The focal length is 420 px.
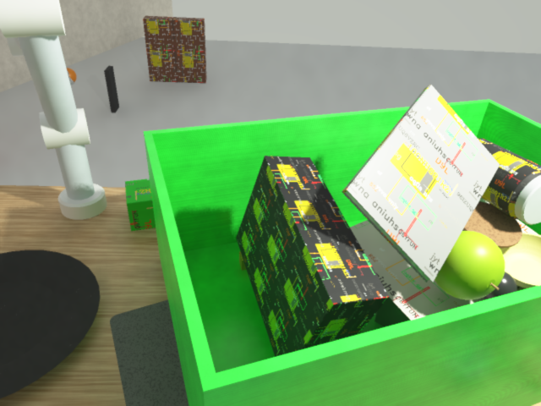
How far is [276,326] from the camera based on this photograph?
1.705 ft

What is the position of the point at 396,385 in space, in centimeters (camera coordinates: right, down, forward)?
(10.6, 15.4, 35.8)

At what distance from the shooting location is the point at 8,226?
74.1 centimetres

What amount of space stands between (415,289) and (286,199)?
20.5cm

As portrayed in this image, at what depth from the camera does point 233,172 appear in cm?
65.1

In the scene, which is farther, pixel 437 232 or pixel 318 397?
pixel 437 232

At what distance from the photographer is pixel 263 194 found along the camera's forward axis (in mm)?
553

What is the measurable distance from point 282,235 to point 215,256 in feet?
0.749

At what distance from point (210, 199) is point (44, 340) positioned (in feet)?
0.964

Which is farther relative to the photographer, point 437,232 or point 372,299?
point 437,232

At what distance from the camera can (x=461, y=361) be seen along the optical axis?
37.5cm

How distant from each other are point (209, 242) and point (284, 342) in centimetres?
26.2

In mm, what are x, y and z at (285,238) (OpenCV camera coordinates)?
(17, 41, 495)

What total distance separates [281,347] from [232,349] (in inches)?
3.06

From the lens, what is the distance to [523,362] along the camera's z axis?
425mm

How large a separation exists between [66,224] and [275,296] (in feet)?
1.455

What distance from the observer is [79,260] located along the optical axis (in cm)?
65.5

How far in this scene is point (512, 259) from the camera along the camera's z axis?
59.0 centimetres

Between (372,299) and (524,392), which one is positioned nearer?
(372,299)

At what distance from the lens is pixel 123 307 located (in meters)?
0.604

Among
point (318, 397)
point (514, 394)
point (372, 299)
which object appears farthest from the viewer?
point (514, 394)

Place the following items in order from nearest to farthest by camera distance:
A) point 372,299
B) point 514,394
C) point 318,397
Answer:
point 318,397 → point 372,299 → point 514,394

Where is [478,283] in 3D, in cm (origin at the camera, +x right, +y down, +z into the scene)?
(23.0, 9.0, 46.9)
